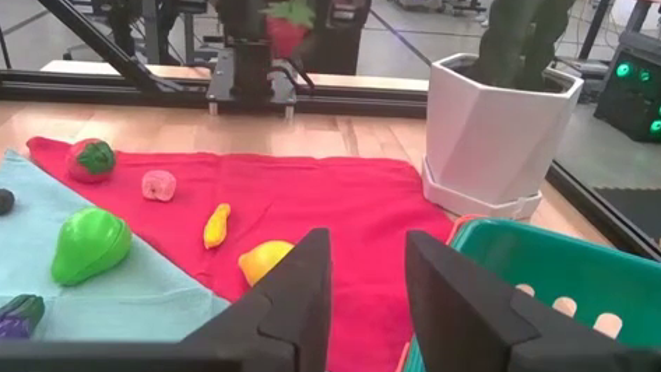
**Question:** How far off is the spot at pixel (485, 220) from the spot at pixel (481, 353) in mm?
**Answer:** 246 millimetres.

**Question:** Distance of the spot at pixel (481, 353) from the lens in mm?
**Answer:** 68 millimetres.

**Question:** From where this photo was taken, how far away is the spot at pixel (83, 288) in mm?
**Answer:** 327 millimetres.

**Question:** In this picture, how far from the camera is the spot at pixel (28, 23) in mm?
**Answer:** 3694 millimetres.

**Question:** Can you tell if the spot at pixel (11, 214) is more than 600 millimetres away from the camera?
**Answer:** No.

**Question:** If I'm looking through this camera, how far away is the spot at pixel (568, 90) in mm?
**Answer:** 427 millimetres.

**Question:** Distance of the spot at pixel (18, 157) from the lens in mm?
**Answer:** 467 millimetres.

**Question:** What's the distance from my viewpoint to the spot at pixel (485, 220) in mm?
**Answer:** 301 millimetres.

